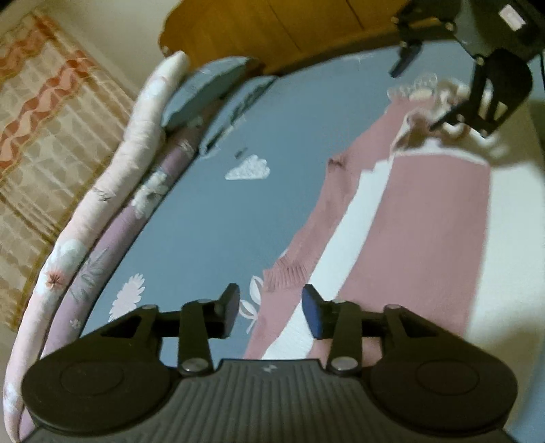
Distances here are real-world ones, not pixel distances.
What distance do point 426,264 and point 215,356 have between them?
0.779ft

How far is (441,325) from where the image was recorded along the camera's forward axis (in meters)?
0.14

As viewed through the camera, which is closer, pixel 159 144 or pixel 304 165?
pixel 304 165

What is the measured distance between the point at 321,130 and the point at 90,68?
2.10 metres

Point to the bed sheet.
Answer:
(211, 218)

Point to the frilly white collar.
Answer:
(425,91)

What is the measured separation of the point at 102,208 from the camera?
64.3cm

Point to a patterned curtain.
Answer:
(44, 112)

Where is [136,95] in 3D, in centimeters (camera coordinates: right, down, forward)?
(-109.7, -109.5, 167.8)

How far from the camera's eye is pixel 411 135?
0.25 metres

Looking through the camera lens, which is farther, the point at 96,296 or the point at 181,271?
the point at 96,296

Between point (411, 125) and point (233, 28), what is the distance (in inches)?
35.59

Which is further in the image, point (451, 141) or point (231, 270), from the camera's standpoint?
point (231, 270)

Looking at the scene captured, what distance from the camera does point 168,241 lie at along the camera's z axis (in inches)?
20.53

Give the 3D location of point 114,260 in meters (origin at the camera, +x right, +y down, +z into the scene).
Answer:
(-0.464, 0.099, 0.655)

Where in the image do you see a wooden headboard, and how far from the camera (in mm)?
(279, 30), 676 mm

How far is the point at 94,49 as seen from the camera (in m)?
1.37

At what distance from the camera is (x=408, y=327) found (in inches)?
2.97

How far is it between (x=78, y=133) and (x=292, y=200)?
78.05 inches

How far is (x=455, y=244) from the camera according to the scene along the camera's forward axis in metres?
0.17

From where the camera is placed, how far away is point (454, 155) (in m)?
0.21

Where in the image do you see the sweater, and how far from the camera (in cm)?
(432,218), 19.2 cm

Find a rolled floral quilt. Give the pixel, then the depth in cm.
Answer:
(112, 190), 65.5 cm
